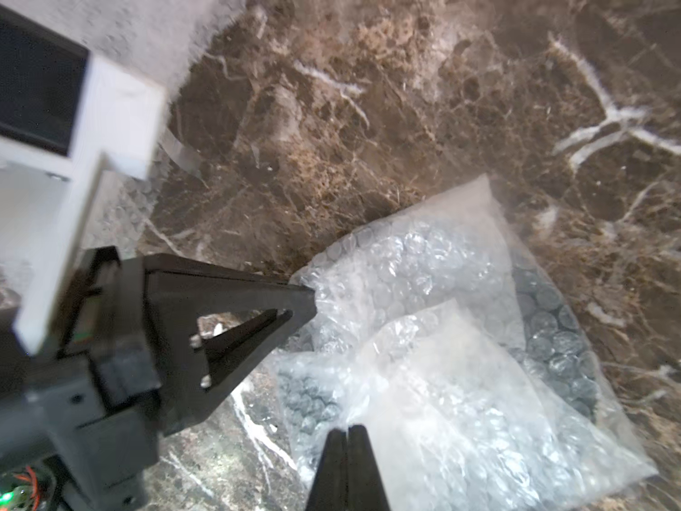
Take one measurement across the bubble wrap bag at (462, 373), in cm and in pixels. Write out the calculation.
True size ≈ 16.6 cm
Edges: (297, 462), (573, 315)
Apparent size = √((573 − 297)² + (462 − 315)²) = 313 px
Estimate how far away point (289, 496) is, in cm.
20.2
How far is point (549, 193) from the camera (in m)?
0.142
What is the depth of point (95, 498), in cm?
10.0
